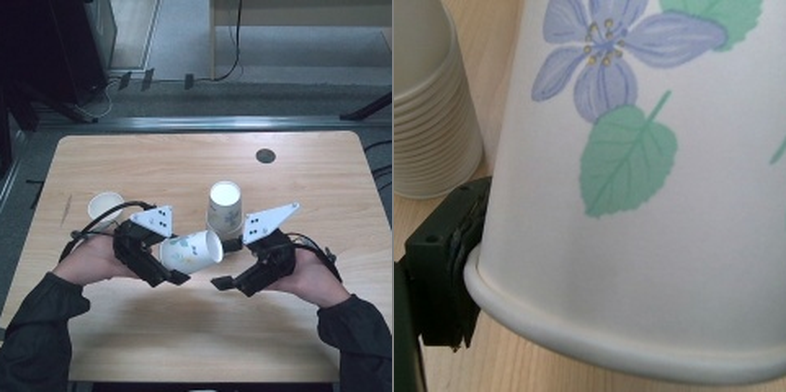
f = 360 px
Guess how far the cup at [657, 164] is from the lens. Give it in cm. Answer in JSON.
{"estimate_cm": 5.3}
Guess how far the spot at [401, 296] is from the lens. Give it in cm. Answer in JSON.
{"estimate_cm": 6.2}
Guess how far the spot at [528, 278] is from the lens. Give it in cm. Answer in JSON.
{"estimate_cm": 6.0}
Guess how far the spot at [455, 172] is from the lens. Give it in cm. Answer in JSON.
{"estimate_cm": 20.9}
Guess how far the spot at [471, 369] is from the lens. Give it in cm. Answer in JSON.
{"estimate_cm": 18.8}
